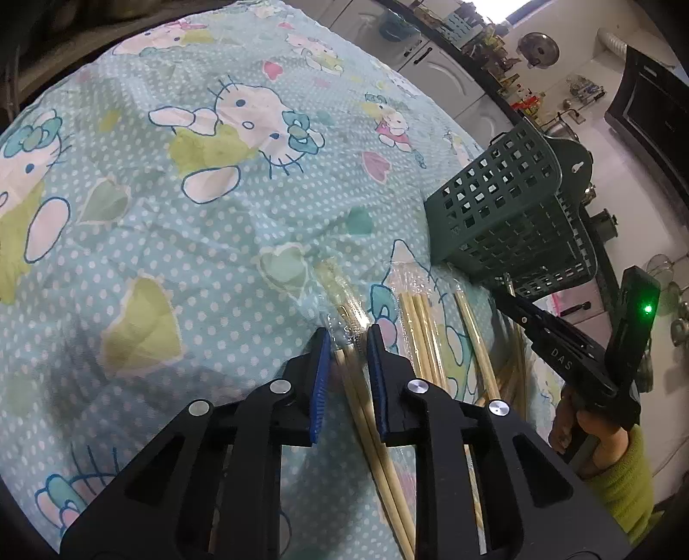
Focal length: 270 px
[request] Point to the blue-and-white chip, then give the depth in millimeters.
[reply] There isn't a blue-and-white chip in this view.
